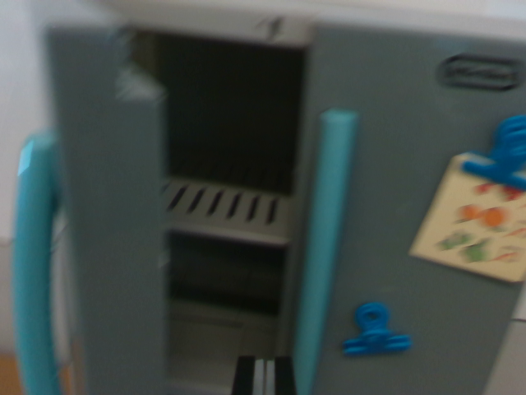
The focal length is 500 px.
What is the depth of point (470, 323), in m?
0.364
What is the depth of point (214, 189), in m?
0.496
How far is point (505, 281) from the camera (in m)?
0.348
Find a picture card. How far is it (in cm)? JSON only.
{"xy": [477, 222], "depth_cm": 32.4}
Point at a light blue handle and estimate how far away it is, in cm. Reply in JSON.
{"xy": [35, 271], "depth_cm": 24.6}
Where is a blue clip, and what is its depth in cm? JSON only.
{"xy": [376, 330], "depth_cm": 36.2}
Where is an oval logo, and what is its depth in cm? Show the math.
Location: (479, 72)
Edge pixels: (478, 88), (481, 56)
Size in the image = sqrt((481 - 478)**2 + (88 - 56)**2) = 32 px
Physical size ~ 1.8 cm
Depth = focal length * physical size / size in the image = 500 * 1.8 / 32 = 28.1 cm
